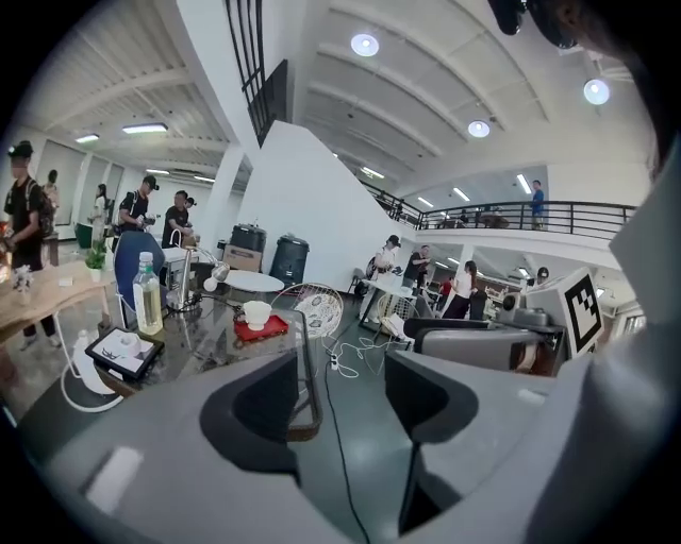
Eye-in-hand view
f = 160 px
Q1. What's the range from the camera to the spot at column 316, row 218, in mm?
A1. 3398

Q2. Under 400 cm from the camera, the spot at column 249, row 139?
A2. Yes.

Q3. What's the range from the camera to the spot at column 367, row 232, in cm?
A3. 383.3

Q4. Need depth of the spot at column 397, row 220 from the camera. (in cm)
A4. 562.9

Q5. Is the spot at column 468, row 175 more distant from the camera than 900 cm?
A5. No.

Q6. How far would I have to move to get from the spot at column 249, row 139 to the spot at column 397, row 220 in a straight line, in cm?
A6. 510.8

